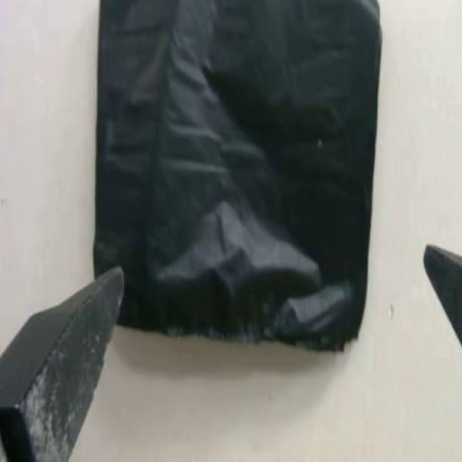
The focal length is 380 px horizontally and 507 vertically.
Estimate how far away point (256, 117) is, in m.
0.385
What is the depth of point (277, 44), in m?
0.376
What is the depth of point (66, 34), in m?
0.448
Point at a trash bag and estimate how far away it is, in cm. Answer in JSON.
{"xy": [239, 60], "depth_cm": 38.2}
